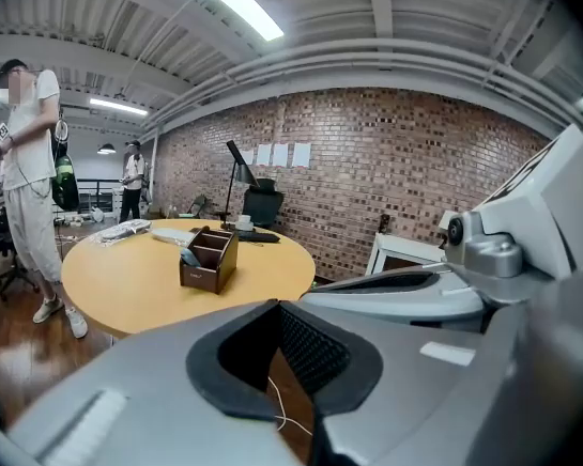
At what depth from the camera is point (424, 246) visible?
4.231 ft

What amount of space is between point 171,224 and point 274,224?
1434mm

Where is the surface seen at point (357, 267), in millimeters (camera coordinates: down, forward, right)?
(398, 1776, 755)

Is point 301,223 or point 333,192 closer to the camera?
point 333,192

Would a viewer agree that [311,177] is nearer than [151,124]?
Yes

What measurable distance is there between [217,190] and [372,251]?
2.468 metres

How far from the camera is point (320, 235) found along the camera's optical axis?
1902 millimetres

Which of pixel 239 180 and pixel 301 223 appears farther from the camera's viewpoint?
pixel 301 223

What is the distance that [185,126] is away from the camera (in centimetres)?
274.0

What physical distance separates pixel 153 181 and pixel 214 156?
9.581 ft

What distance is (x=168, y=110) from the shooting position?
237.6 cm

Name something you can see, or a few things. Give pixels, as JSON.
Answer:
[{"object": "thin white cable", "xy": [280, 402]}]

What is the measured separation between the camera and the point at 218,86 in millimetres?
1760

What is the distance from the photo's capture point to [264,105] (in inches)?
75.78

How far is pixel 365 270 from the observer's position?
1.746m

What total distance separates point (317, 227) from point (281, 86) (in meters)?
2.055

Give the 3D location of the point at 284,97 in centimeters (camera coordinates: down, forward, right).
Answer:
(-185.7, 179.6, -6.8)

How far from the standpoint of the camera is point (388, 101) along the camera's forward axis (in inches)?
52.28
